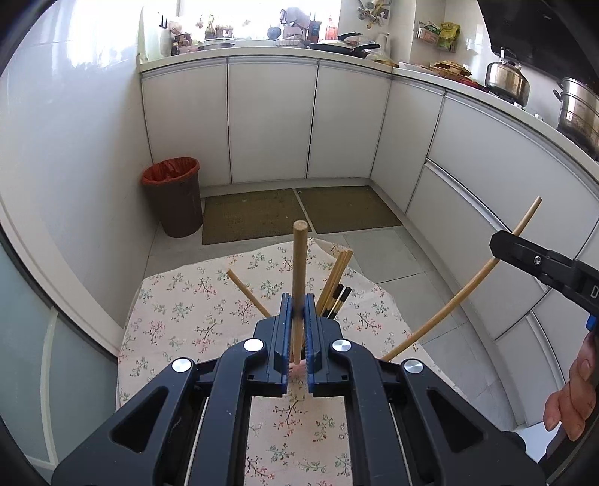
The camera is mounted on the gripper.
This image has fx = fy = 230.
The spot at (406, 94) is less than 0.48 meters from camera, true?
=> no
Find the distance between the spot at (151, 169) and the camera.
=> 0.829 meters
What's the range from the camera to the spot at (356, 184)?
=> 1.370 meters
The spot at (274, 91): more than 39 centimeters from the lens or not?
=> yes
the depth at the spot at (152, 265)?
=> 0.818 meters
